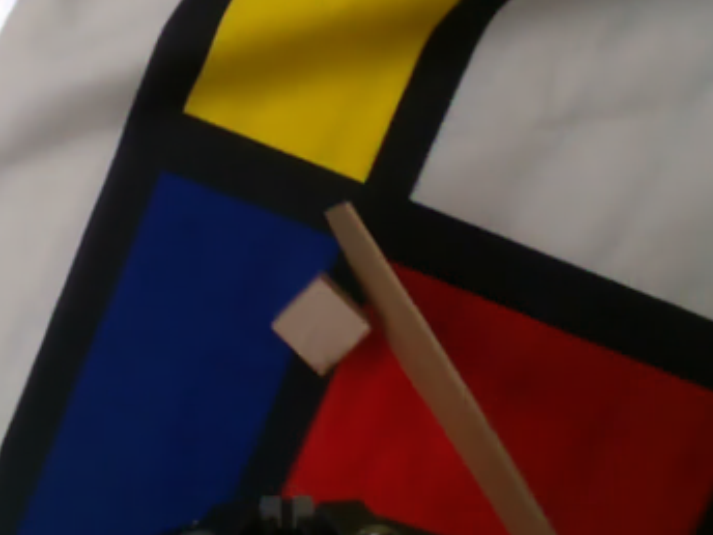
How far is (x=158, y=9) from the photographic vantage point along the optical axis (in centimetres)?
38.0

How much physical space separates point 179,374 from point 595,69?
0.216 meters

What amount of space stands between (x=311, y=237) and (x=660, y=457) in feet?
0.570

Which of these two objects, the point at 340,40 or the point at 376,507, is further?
the point at 376,507

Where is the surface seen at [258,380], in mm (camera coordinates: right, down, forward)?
(-43, 49, 403)

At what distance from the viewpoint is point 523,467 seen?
1.334 ft

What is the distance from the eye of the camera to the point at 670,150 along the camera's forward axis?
39.1 cm

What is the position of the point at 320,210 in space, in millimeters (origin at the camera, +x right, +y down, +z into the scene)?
(-15, -24, 394)

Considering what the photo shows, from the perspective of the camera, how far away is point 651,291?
397 millimetres

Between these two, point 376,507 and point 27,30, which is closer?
point 27,30

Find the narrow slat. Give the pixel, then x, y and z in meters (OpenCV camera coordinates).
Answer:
(440, 378), at (0.030, 0.040, 0.338)

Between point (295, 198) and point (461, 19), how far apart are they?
9.9 cm

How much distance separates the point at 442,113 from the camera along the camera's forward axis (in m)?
0.389

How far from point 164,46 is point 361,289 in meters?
0.130

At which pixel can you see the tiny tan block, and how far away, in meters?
(324, 324), 0.372 meters

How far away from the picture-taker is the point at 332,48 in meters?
0.382

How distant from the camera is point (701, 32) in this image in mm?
385

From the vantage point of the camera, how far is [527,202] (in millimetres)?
394
